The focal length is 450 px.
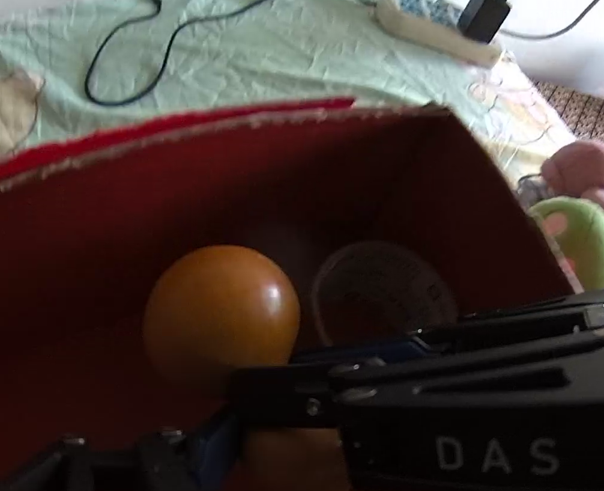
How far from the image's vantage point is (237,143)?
166mm

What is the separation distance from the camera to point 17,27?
14.44 inches

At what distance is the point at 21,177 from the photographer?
125mm

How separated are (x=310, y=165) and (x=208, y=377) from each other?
4.12 inches

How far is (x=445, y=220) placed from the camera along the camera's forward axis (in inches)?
8.82

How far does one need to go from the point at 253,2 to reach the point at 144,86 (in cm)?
20.3

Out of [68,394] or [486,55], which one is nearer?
[68,394]

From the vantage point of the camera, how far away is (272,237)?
24.0cm

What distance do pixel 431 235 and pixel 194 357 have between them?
5.94 inches

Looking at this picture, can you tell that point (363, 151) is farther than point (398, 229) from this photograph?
No

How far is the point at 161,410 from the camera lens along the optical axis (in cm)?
21.4

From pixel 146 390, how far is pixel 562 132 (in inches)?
21.04

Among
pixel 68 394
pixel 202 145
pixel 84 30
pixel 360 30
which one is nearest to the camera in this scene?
pixel 202 145

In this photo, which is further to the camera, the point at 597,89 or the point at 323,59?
the point at 597,89

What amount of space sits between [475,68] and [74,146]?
0.522 meters

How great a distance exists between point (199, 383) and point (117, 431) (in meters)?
0.102

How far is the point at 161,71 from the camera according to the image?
1.187 feet

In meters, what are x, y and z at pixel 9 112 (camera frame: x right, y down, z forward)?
(-0.244, -0.118, 0.303)

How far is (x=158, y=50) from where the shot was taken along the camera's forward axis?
0.381 metres

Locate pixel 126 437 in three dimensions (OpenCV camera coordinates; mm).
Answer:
(-92, 95, 202)

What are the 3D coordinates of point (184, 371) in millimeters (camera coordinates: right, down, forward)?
(-39, 40, 137)

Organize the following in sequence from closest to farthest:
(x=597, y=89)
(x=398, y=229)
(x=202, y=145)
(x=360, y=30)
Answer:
(x=202, y=145)
(x=398, y=229)
(x=360, y=30)
(x=597, y=89)

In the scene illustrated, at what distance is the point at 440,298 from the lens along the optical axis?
9.08 inches
